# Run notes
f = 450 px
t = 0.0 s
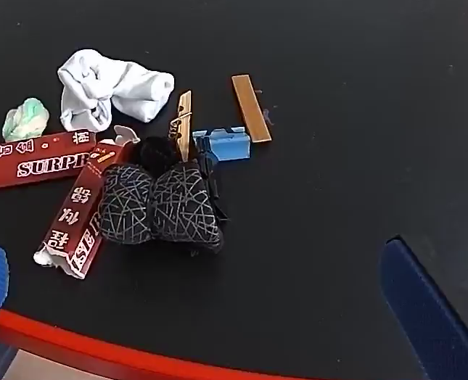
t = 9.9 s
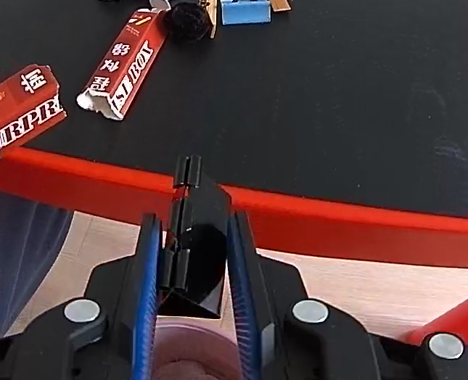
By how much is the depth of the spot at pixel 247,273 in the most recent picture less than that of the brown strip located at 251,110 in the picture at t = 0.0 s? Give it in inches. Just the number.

7.2

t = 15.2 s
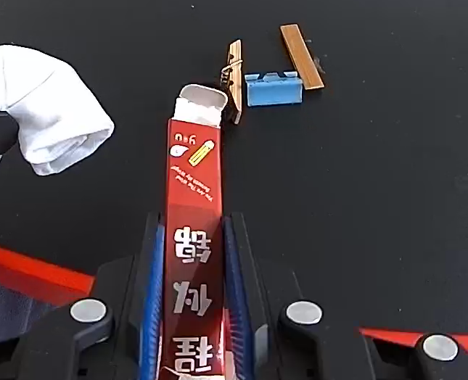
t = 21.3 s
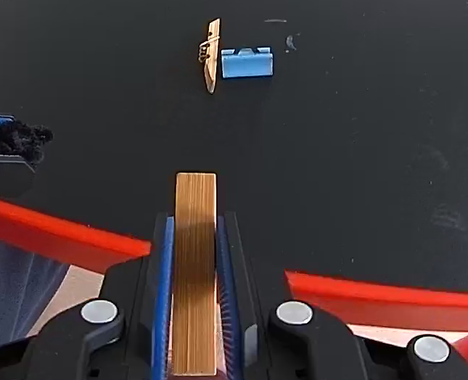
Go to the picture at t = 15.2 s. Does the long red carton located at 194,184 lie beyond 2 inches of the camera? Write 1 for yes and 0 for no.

1

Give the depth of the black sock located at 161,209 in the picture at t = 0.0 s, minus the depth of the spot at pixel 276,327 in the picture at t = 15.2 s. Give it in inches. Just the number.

4.7

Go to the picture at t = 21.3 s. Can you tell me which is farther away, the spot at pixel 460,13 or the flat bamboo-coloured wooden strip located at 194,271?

spot at pixel 460,13

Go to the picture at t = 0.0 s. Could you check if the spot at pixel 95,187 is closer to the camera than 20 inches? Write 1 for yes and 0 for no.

1

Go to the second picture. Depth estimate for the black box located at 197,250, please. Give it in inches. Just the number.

4.7

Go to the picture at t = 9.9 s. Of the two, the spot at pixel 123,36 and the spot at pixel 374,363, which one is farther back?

spot at pixel 123,36

